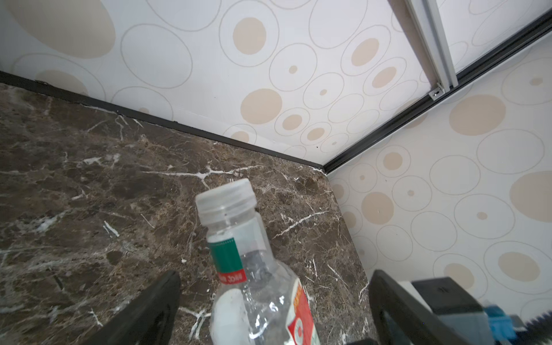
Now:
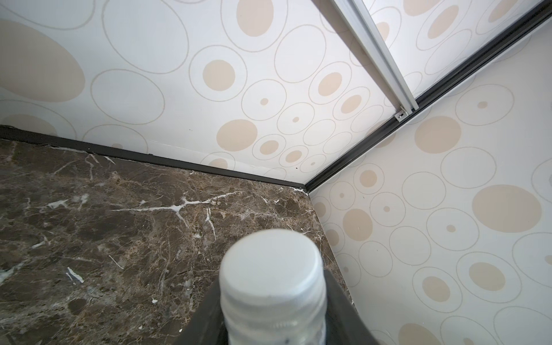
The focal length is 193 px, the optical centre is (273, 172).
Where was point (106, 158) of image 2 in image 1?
[135, 120]
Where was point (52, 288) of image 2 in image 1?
[91, 238]
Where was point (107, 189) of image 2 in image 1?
[137, 151]
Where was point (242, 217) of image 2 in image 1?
[264, 191]
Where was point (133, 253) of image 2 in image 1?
[163, 214]
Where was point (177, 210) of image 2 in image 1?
[202, 178]
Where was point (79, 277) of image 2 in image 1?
[115, 231]
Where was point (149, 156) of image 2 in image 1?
[174, 123]
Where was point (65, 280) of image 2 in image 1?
[103, 232]
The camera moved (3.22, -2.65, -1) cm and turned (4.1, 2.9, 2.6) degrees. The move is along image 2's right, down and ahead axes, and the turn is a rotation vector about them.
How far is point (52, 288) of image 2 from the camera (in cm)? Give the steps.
Match in image 1: (91, 238)
Lens distortion: small, but non-square pixels can throw off triangulation
Depth by eye ≈ 23.2 cm
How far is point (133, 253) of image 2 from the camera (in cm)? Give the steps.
Match in image 1: (163, 214)
Lens distortion: small
With the camera's turn undone = (163, 214) rotated by (-4.1, -2.9, -2.6) degrees = (150, 236)
Parallax in x = 150 - 133 = 17 px
Pixels from centre = 150 - 273 = -123 px
Depth = (focal length * move right - pixels from centre * move ahead) / parallax = (193 * 3.22 - (-123) * (-1)) / 17 = (621.46 - 123) / 17 = 498.46 / 17 = 29.3 cm
